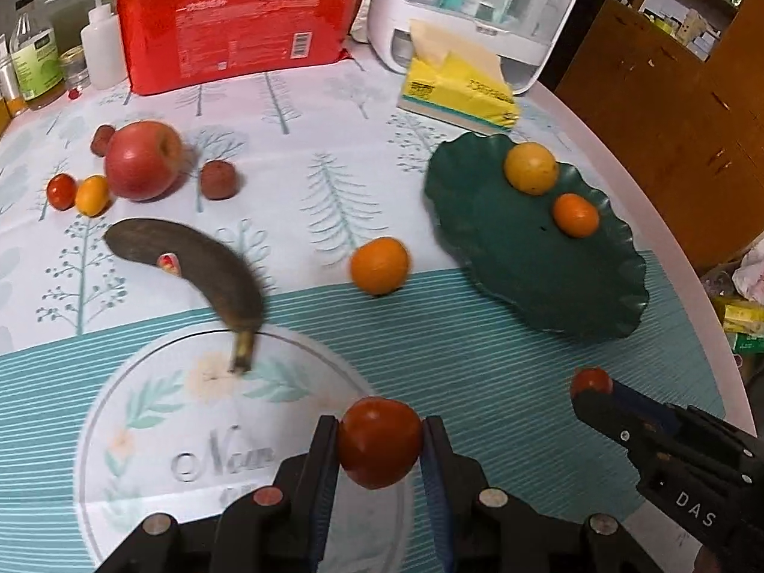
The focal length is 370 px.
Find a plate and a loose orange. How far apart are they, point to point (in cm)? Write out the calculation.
Plate: pixel (527, 276), depth ≈ 28.0 cm
Loose orange: pixel (379, 265), depth ≈ 22.3 cm
Gap in the image plane ≈ 12.1 cm
Depth gap = 28.0 - 22.3 = 5.7 cm
Straight-line distance = sqrt(gap in the image plane^2 + depth gap^2) = sqrt(12.1^2 + 5.7^2) = 13.4 cm
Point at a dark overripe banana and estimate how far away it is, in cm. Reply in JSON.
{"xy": [195, 270], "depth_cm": 20.4}
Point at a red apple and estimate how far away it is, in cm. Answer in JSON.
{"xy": [143, 159], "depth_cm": 21.1}
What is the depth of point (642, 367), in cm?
27.7
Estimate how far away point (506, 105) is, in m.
0.34
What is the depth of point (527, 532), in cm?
6.1
